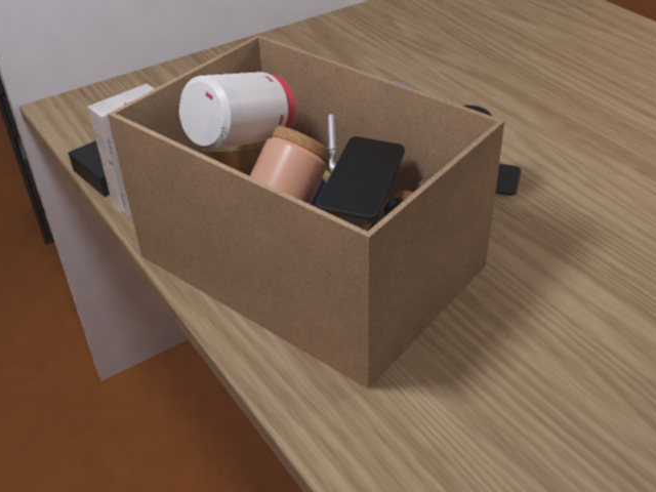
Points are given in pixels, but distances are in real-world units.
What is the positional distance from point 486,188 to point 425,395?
25.3 cm

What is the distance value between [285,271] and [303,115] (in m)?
0.316

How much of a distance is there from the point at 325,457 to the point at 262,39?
56.6 cm

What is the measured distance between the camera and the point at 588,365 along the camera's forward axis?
2.949 feet

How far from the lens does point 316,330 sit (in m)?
0.887

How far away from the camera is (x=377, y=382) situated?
2.918 ft

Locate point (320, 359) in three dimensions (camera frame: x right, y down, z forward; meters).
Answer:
(-0.009, 0.131, 0.914)

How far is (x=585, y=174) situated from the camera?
3.892 feet

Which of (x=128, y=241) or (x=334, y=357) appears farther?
(x=128, y=241)

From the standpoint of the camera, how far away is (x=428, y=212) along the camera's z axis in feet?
2.713

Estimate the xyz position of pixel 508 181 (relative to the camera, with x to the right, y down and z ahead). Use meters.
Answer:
(0.268, -0.095, 1.164)

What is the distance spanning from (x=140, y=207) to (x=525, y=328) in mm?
498

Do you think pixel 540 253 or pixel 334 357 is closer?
pixel 334 357

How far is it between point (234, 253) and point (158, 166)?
0.439 feet

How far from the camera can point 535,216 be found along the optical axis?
3.647 ft

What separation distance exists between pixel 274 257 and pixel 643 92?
84.2 cm

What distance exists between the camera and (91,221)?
160.4 centimetres

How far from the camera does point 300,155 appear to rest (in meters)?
0.939

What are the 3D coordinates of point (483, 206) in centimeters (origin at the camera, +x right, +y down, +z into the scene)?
(18.6, -4.7, 94.4)

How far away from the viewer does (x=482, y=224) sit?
3.168 ft
